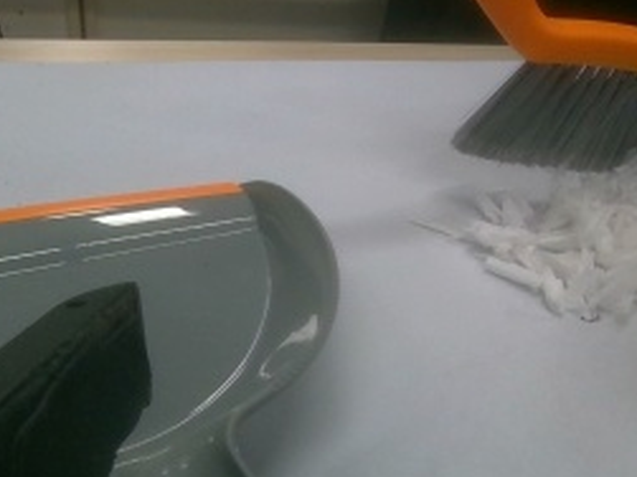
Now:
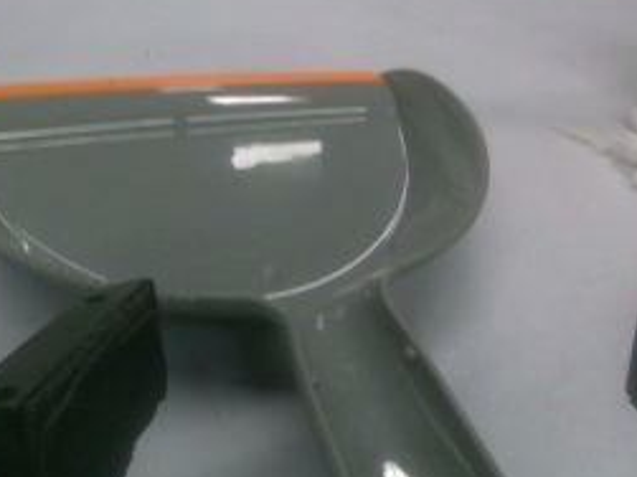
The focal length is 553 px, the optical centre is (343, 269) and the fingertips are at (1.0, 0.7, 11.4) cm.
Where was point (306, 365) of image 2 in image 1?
out of view
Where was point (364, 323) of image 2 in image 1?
[208, 476]
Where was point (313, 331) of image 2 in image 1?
out of view
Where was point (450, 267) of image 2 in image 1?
[313, 383]
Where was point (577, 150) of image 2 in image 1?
[433, 241]
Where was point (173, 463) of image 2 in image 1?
out of view
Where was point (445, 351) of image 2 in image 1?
[309, 476]
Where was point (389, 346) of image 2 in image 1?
out of view
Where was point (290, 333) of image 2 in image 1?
out of view
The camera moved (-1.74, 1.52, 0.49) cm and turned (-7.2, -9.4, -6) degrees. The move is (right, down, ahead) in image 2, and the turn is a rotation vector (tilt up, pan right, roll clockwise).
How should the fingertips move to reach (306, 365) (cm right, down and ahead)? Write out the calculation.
Same point in image 1: out of view, so can't triangulate
Depth ≈ 11.3 cm
Right of the camera = (x - centre x) · depth / focal length = (306 - 343) · 11.3 / 553 = -0.8 cm
Down from the camera = (y - centre y) · depth / focal length = (365 - 269) · 11.3 / 553 = 2.0 cm
From the fingertips = (right, down, depth) - fingertips = (-0.8, 2.0, 11.3) - (1.0, 0.7, 11.4) = (-1.8, 1.3, -0.1) cm
Between the fingers? maybe
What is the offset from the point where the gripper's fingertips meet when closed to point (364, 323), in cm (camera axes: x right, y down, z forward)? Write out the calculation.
Same point in image 1: (208, 476)
Lens distortion: small
Without the rotation = (208, 476) rotated by (7.2, 9.4, 6) degrees = (288, 386)
Disparity in x = 288 - 364 = -76 px
Pixels from centre = 288 - 343 = -55 px
Depth = (focal length · move right - pixels from centre · move ahead) / disparity = (553 · (-1.74) - (-55) · 0.49) / (-76) = (-962.22 - (-26.95)) / (-76) = -935.27 / (-76) = 12.3 cm
Right of the camera = (x - centre x) · depth / focal length = (364 - 343) · 12.3 / 553 = 0.5 cm
Down from the camera = (y - centre y) · depth / focal length = (323 - 269) · 12.3 / 553 = 1.2 cm
From the fingertips = (right, down, depth) - fingertips = (0.5, 1.2, 12.3) - (1.0, 0.7, 11.4) = (-0.5, 0.5, 0.9) cm
Between the fingers? maybe
